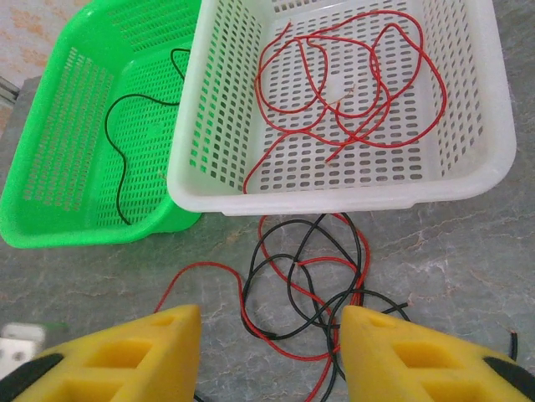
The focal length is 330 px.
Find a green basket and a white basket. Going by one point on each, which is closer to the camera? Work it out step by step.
Green basket: pixel (50, 167), depth ≈ 43.3 cm
White basket: pixel (334, 197), depth ≈ 23.1 cm
Depths: 23.1 < 43.3
Answer: white basket
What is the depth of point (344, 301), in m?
0.304
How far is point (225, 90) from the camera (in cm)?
36.4
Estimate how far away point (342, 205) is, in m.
0.228
